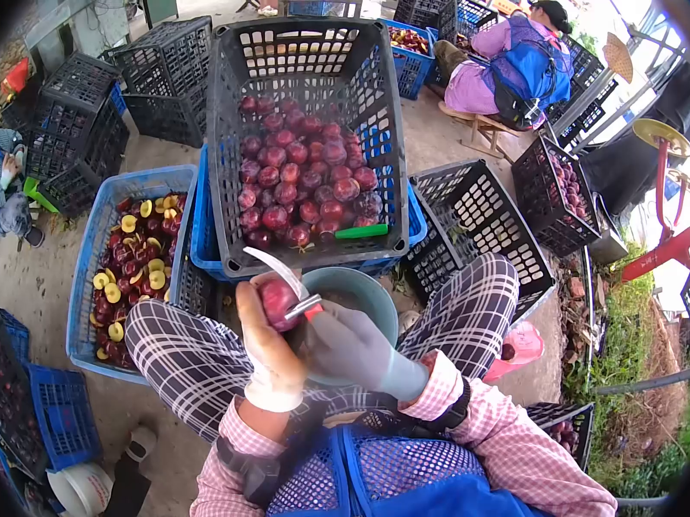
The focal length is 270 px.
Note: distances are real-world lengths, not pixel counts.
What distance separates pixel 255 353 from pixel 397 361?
0.154m

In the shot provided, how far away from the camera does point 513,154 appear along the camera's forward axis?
129.6 centimetres

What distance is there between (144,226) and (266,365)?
0.645 metres

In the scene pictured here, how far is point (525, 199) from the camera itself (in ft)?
3.530

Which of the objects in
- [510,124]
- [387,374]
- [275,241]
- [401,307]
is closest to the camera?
[387,374]

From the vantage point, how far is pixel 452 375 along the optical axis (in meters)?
0.264

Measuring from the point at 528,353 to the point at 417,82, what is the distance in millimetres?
1381

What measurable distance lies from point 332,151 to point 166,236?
0.501 meters

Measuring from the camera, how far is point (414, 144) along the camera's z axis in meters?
1.134

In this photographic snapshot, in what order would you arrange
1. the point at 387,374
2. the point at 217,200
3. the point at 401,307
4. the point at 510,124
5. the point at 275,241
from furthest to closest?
the point at 510,124, the point at 401,307, the point at 275,241, the point at 217,200, the point at 387,374

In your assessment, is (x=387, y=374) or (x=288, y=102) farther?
(x=288, y=102)

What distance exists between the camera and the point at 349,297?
27.88 inches

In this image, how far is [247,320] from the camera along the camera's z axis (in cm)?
23.3

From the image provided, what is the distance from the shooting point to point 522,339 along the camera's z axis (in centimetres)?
77.4

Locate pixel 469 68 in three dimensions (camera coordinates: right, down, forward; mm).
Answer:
(617, -932, 940)

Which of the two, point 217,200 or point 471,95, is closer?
point 217,200

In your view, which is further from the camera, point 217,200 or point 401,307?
point 401,307

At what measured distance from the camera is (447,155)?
1.116m

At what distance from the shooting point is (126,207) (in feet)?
1.916

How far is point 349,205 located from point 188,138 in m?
0.834

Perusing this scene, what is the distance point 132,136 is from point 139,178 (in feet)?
2.270

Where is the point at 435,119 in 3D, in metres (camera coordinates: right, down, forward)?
(0.491, -0.750, 1.226)

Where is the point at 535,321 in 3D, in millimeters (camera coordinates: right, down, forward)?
(811, 267, 889)
